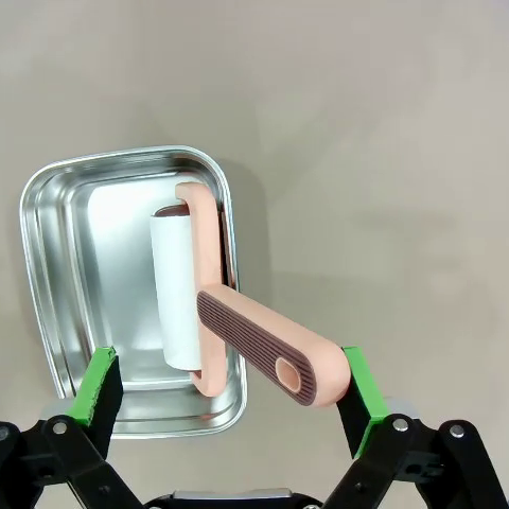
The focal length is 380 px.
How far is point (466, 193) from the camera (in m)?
0.271
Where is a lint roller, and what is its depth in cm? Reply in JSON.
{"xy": [299, 360], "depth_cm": 12.5}
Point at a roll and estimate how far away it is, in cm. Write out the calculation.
Pixel: (169, 225)
Opposite edges: (169, 207), (181, 369)
Apparent span = sqrt((181 - 169)^2 + (369 - 207)^2) = 162 px
Actual span ≈ 10.4 cm
Depth = focal length * actual span / apparent span = 380 * 10.4 / 162 = 24.4 cm
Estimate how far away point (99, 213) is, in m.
0.265
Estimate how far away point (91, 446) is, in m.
0.083
